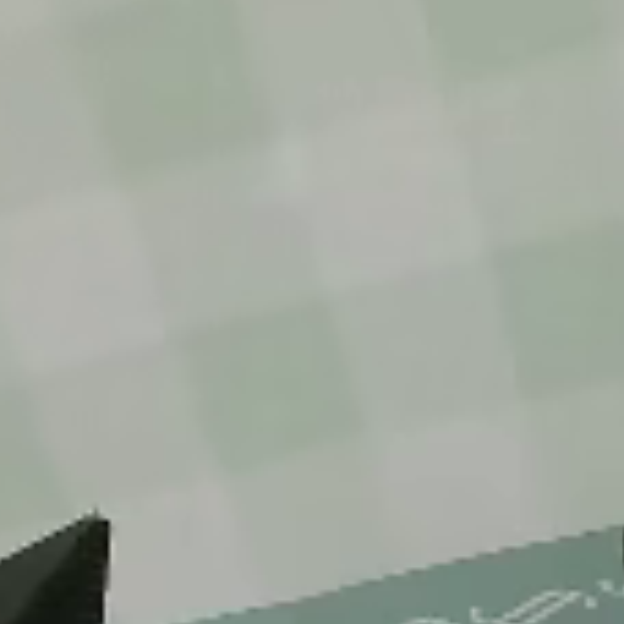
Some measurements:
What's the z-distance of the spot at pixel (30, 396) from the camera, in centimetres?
About 33.5 centimetres.
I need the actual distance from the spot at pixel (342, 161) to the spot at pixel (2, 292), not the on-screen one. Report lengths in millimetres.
About 90 millimetres.
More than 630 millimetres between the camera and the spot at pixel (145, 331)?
Nope.
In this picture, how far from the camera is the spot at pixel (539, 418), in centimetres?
About 32.4 centimetres.
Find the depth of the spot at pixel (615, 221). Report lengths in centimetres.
About 30.8 centimetres.
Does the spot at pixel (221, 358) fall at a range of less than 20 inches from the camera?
Yep.
